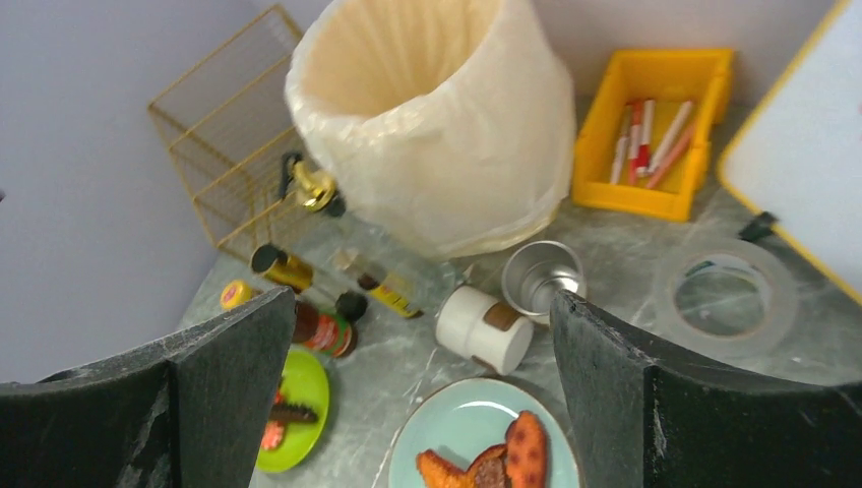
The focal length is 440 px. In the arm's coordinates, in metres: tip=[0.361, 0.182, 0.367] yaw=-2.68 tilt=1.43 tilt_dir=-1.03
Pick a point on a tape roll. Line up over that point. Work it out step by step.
Tape roll: at (728, 256)
Where the gripper would land: (600, 431)
Gap right in the picture ~ 0.144 m
Gap up in the picture ~ 0.134 m
Picture right, in the arm's axes = (cos(yaw), sin(yaw)) = (cos(-2.68), sin(-2.68)) = (-0.895, -0.445)
Picture up, in the arm's axes = (-sin(yaw), cos(yaw)) = (0.445, -0.895)
Move = gap right * picture right + gap up * picture up = 0.144 * (-0.895, -0.445) + 0.134 * (0.445, -0.895) = (-0.069, -0.184) m
Target = tip + move = (0.361, 0.182) + (-0.069, -0.184) = (0.292, -0.002) m
Distance to move = sqrt((-0.069)**2 + (-0.184)**2) = 0.197 m
Lined up before moving (within 0.02 m)? 0.197 >= 0.02, so no
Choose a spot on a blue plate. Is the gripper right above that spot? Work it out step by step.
Blue plate: at (462, 419)
Where the gripper would land: (600, 431)
Gap right in the picture ~ -0.139 m
Gap up in the picture ~ 0.018 m
Picture right, in the arm's axes = (cos(yaw), sin(yaw)) = (cos(-2.68), sin(-2.68)) = (-0.895, -0.445)
Picture up, in the arm's axes = (-sin(yaw), cos(yaw)) = (0.445, -0.895)
Move = gap right * picture right + gap up * picture up = -0.139 * (-0.895, -0.445) + 0.018 * (0.445, -0.895) = (0.132, 0.046) m
Target = tip + move = (0.361, 0.182) + (0.132, 0.046) = (0.493, 0.228) m
Distance to move = sqrt(0.132**2 + 0.046**2) = 0.140 m
Lined up (within 0.02 m)? 0.140 >= 0.02, so no
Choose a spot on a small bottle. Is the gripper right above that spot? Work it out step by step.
Small bottle: at (324, 332)
Where the gripper would land: (600, 431)
Gap right in the picture ~ -0.292 m
Gap up in the picture ~ 0.118 m
Picture right, in the arm's axes = (cos(yaw), sin(yaw)) = (cos(-2.68), sin(-2.68)) = (-0.895, -0.445)
Picture up, in the arm's axes = (-sin(yaw), cos(yaw)) = (0.445, -0.895)
Move = gap right * picture right + gap up * picture up = -0.292 * (-0.895, -0.445) + 0.118 * (0.445, -0.895) = (0.314, 0.024) m
Target = tip + move = (0.361, 0.182) + (0.314, 0.024) = (0.675, 0.206) m
Distance to move = sqrt(0.314**2 + 0.024**2) = 0.315 m
Lined up (within 0.02 m)? 0.315 >= 0.02, so no
